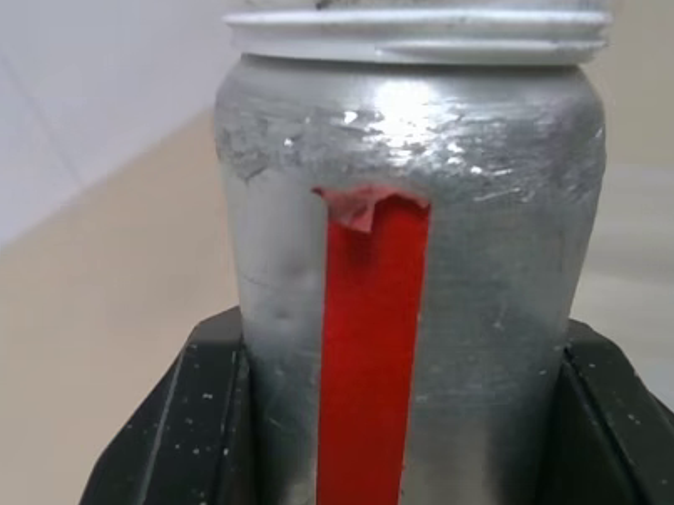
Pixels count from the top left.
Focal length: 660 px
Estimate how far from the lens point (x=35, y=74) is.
Around 0.568 metres
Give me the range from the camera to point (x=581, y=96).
Around 0.066 metres
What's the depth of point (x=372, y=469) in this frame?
Around 0.064 metres
